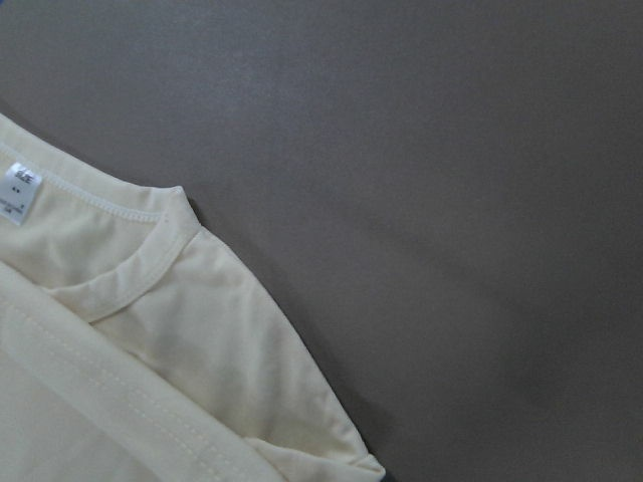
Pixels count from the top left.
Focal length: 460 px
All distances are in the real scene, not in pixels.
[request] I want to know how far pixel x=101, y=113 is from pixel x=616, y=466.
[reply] Around 25.8 centimetres.
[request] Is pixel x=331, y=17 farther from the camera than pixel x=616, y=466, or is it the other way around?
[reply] Pixel x=331, y=17.
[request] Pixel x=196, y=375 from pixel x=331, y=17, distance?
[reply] It comes to 16.6 centimetres.
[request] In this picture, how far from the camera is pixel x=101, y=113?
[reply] It's roughly 22.3 centimetres from the lens.
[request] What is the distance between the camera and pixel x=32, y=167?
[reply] Its depth is about 22.3 centimetres.
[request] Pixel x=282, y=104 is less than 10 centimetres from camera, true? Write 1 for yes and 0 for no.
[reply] 0
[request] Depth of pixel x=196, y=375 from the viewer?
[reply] 19.1 centimetres or so.
